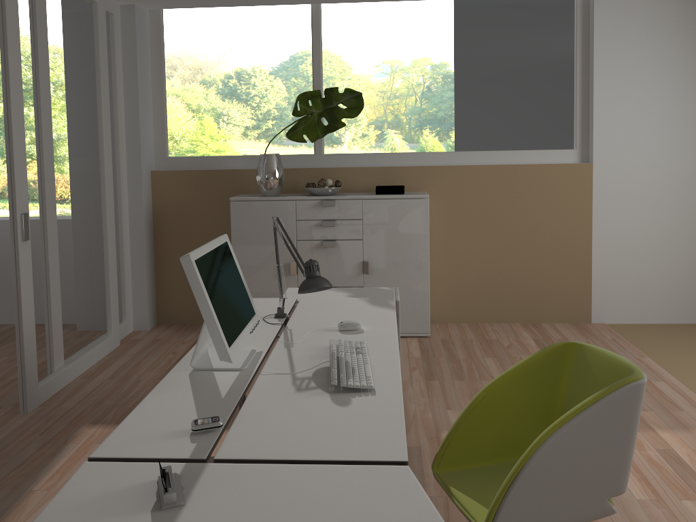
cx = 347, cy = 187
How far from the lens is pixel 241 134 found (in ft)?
16.6

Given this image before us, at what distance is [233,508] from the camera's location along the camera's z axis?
127cm

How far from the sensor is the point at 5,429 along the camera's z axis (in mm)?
3181

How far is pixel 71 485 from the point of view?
4.51 feet

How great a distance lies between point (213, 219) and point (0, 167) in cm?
805

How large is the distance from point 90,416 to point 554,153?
381 centimetres

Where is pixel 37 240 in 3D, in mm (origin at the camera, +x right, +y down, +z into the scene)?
(-1824, 312, 3509)

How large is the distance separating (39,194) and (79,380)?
4.07 feet

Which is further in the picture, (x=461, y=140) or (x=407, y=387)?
(x=461, y=140)

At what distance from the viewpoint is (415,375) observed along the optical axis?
12.5 ft

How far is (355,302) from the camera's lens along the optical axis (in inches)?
117

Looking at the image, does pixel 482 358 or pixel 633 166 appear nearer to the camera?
pixel 482 358

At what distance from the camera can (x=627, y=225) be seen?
4806mm

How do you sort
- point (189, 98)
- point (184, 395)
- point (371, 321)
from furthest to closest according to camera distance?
1. point (189, 98)
2. point (371, 321)
3. point (184, 395)

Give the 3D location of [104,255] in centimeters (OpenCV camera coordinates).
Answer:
(-177, 50, 435)

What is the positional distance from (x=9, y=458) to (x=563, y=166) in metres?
4.13

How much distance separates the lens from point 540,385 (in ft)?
6.39

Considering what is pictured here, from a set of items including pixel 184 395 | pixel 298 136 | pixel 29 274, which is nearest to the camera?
pixel 184 395

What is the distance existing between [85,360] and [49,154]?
1408 millimetres

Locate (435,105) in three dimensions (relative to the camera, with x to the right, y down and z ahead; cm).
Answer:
(72, -67, 494)

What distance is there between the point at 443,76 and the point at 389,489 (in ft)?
13.1

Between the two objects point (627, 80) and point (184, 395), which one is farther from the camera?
point (627, 80)

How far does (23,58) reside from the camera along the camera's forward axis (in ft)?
11.2
